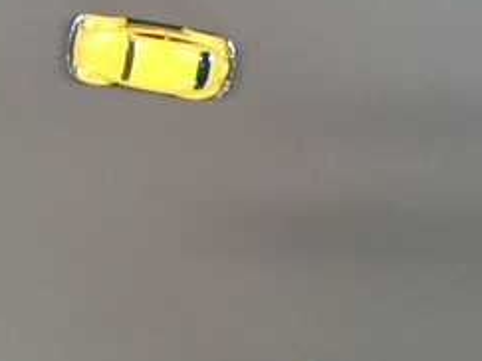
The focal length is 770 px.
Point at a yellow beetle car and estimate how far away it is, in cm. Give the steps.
Position in the image: (114, 50)
Opposite edges: (68, 44), (235, 70)
Apparent size = sqrt((235 - 68)^2 + (70 - 44)^2) = 169 px
Real size ≈ 11.3 cm
Distance from the camera = focal length * real size / apparent size = 770 * 11.3 / 169 = 51.5 cm
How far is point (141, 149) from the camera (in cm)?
55.1
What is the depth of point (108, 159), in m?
0.552
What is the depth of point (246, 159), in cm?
55.3
